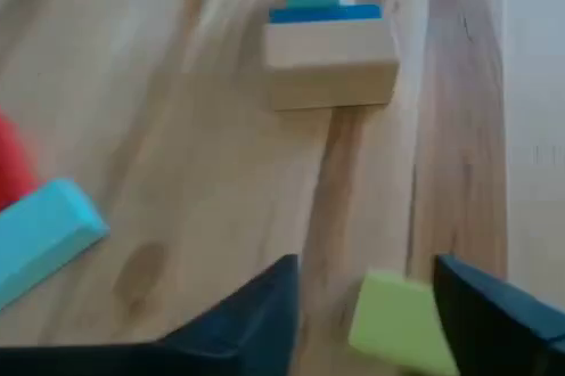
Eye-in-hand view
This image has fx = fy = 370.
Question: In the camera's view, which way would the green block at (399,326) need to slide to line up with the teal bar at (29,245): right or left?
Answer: left

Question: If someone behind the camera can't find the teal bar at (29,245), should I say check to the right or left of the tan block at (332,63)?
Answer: left

